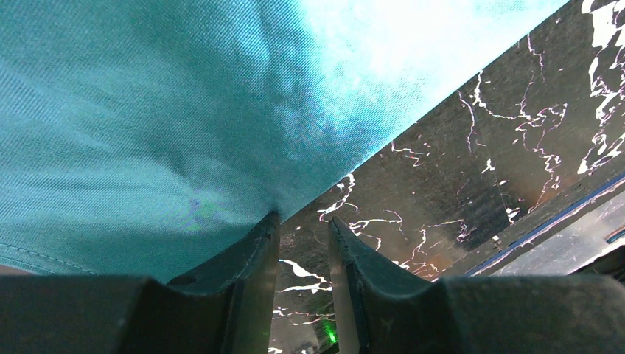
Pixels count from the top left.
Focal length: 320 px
- estimated depth of point column 63, row 231 (cm): 10.9
- camera range to point column 54, row 250 (cm): 11.2
- more remote of point column 383, row 25 and point column 542, row 63: point column 542, row 63
- point column 101, row 33 camera depth (cm): 7.5
- 3D distance between point column 352, row 22 and point column 101, row 33 (cm): 6.6
- Euclidean point column 54, row 250–point column 542, row 63 (cm): 21.5
- proximity winner point column 352, row 22 vs point column 536, row 293: point column 536, row 293
